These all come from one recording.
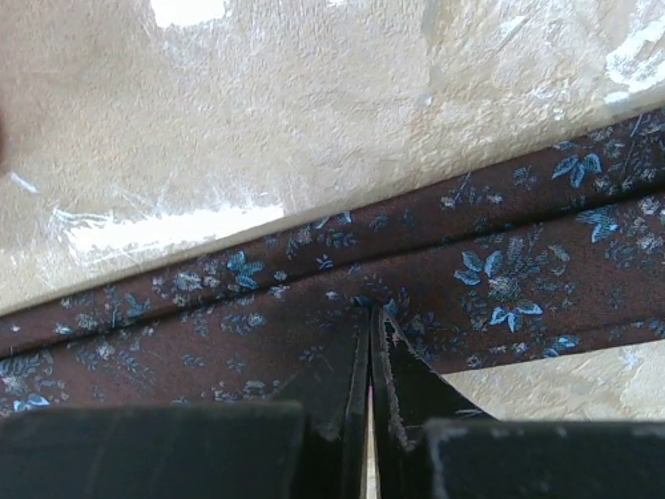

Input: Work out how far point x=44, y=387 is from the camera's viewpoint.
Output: About 17.1 centimetres
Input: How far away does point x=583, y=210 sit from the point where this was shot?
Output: About 12.8 centimetres
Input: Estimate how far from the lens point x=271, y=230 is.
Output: About 14.9 centimetres
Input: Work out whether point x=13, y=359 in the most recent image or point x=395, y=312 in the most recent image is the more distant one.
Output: Point x=13, y=359 in the most recent image
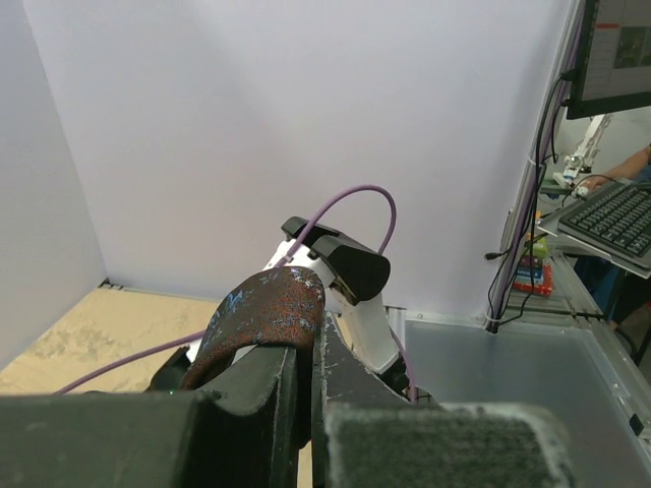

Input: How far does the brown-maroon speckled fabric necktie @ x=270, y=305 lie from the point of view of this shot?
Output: About 12.3 centimetres
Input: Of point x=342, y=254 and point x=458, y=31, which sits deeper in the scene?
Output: Point x=458, y=31
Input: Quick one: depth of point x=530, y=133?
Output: About 74.8 centimetres
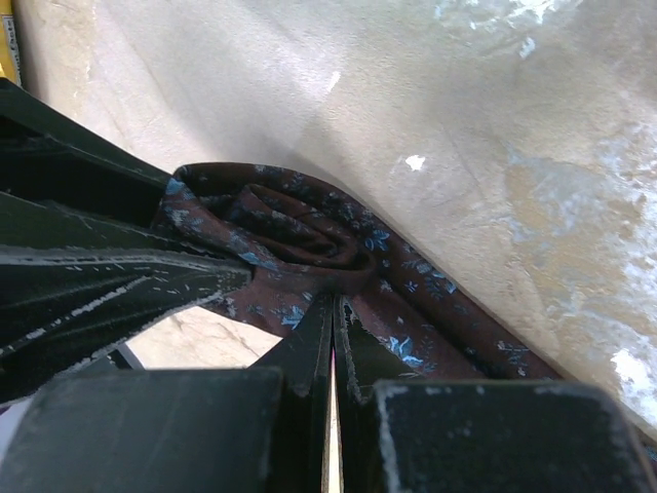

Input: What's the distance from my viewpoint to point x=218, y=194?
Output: About 13.3 centimetres
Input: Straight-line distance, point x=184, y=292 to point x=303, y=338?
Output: About 4.9 centimetres
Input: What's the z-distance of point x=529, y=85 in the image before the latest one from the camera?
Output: About 70.7 centimetres
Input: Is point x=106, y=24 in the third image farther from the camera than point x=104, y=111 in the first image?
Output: Yes
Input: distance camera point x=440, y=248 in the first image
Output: About 13.5 centimetres
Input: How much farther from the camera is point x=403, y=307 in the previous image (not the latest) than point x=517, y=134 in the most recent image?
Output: 88.3 centimetres
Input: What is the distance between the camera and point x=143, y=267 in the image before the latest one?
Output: About 107.2 centimetres
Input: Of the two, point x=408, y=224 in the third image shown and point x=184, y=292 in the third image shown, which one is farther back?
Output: Point x=408, y=224 in the third image shown
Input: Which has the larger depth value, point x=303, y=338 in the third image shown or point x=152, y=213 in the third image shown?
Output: Point x=152, y=213 in the third image shown
